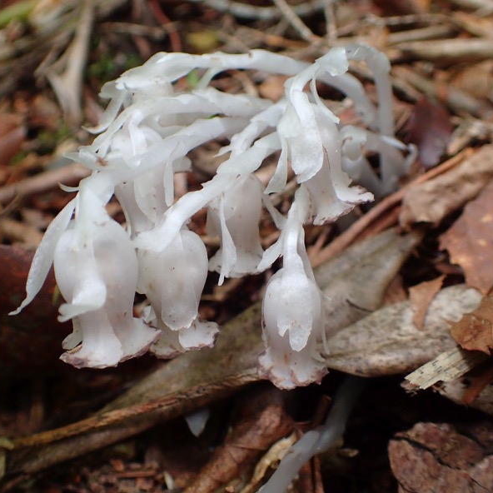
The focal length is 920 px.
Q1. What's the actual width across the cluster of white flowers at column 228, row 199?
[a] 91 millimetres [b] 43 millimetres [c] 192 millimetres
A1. [b]

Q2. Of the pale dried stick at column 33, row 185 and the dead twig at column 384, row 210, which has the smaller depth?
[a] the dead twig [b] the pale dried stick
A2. [a]

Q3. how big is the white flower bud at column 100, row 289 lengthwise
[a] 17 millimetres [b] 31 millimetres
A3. [a]

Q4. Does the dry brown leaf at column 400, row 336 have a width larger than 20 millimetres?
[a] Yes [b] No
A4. [b]

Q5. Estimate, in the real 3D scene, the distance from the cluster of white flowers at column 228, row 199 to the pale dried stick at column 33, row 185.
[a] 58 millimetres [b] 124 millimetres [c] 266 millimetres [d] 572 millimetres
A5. [a]

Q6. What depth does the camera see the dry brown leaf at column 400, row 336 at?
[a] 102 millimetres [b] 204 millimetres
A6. [a]

